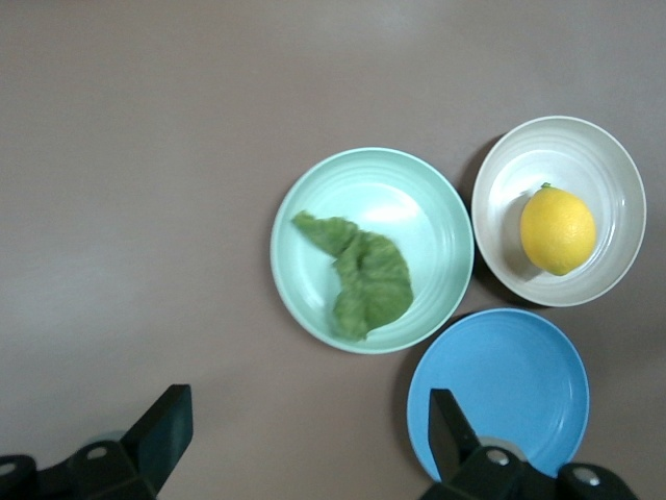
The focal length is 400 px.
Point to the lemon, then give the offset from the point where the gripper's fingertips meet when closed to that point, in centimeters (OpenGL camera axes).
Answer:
[557, 231], offset (21.5, 8.3, -20.7)

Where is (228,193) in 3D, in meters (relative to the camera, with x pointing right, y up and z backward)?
(-0.106, 0.060, -0.397)

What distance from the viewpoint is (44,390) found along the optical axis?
374mm

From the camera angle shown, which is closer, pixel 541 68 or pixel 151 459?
pixel 151 459

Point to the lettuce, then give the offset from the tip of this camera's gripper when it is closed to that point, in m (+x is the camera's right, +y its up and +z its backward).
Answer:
(360, 277), offset (0.034, 0.040, -0.229)

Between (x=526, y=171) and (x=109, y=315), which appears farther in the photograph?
(x=526, y=171)

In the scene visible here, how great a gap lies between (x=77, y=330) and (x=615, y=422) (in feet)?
1.896

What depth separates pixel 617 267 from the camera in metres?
0.427

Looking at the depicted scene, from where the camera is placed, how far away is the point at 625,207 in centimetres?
43.5

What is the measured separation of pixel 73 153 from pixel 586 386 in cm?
56.4

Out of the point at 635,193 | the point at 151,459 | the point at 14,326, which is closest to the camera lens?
the point at 151,459

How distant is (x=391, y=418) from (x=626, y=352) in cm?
28.2

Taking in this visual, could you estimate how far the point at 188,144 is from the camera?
392 mm

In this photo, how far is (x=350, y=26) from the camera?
16.22 inches

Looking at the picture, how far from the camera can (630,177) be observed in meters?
0.428

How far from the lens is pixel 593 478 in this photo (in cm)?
9.3

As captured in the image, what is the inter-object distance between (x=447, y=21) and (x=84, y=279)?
1.479ft

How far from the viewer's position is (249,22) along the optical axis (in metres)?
0.399

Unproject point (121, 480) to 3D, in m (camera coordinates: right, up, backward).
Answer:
(-0.047, -0.050, -0.088)
